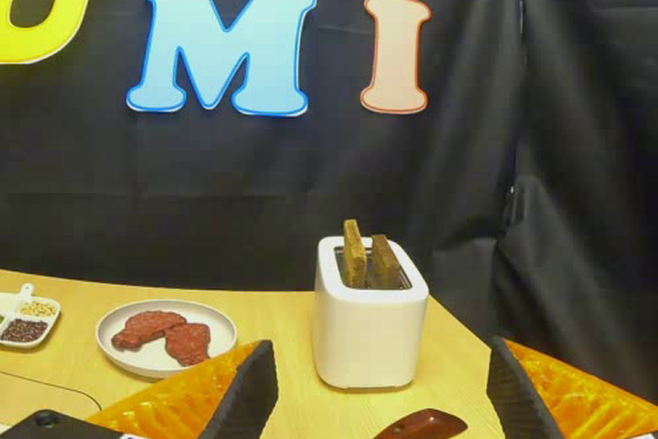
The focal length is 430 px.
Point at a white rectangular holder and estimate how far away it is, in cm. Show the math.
Position in the image: (366, 322)
Edges: (314, 310), (423, 317)
Size in the image = √((423 - 314)² + (317 - 310)²) = 109 px
Real size ≈ 12.0 cm
Depth = focal length · real size / size in the image = 430 · 12.0 / 109 = 47.3 cm
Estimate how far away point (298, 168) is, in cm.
84.6
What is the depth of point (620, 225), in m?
0.762
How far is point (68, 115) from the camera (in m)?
0.638
